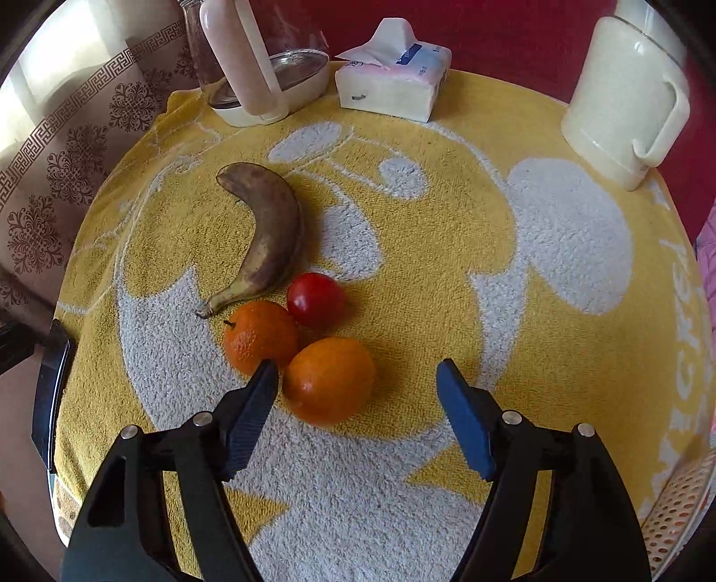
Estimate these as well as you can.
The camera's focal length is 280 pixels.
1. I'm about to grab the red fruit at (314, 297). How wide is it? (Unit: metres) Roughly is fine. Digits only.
0.03
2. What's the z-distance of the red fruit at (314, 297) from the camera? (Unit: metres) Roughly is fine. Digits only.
0.14
